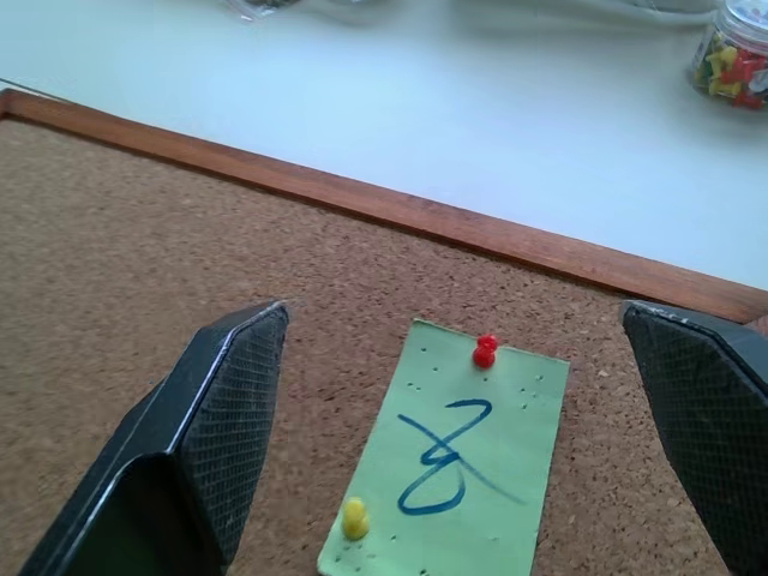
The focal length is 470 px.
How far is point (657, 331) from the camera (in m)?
0.087
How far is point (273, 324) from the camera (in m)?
0.093
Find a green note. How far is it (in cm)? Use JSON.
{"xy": [461, 468], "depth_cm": 13.6}
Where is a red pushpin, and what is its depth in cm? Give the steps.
Position in the image: (484, 351)
Opposite edges: (482, 369), (488, 333)
Span in the image = sqrt((488 - 482)^2 + (369 - 333)^2) = 36 px
True span ≈ 1.2 cm
Depth = focal length * true span / span in the image = 470 * 1.2 / 36 = 15.7 cm
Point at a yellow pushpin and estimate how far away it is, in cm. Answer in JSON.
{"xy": [355, 517], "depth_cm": 12.6}
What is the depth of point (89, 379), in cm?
15.7
